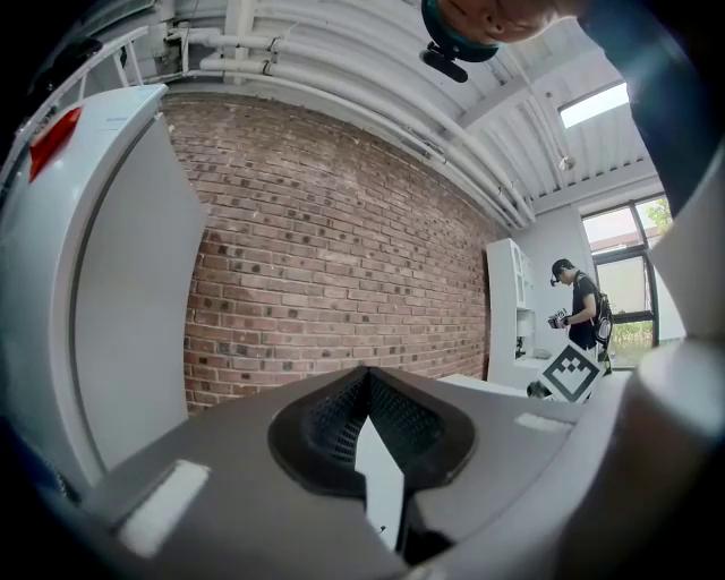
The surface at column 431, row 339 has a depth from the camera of 104.6 cm.
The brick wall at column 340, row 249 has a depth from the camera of 83.4 cm.
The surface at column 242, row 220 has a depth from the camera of 63.4 cm.
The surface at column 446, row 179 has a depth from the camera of 143.4 cm.
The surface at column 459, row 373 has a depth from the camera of 115.5 cm.
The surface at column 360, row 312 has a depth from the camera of 84.4 cm.
